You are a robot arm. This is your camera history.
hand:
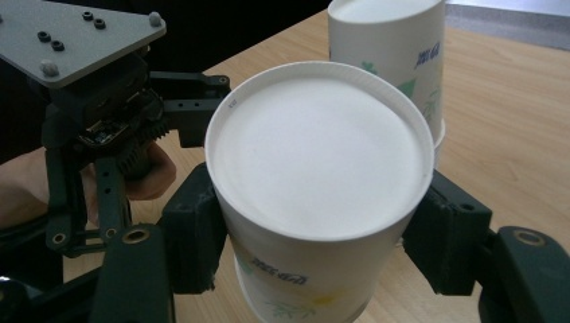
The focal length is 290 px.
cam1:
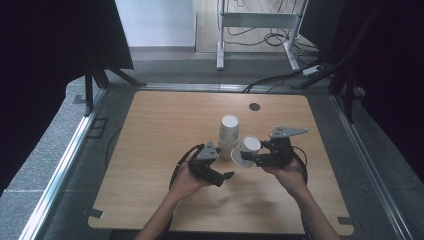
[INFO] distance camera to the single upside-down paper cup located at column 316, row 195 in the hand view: 6.7 centimeters.
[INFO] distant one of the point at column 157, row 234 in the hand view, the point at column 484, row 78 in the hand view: The point at column 484, row 78 in the hand view.
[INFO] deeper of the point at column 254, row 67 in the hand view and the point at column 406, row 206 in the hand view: The point at column 254, row 67 in the hand view.
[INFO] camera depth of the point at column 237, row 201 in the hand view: 6.6 centimeters.
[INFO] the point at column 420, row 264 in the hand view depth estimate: 8.1 centimeters.
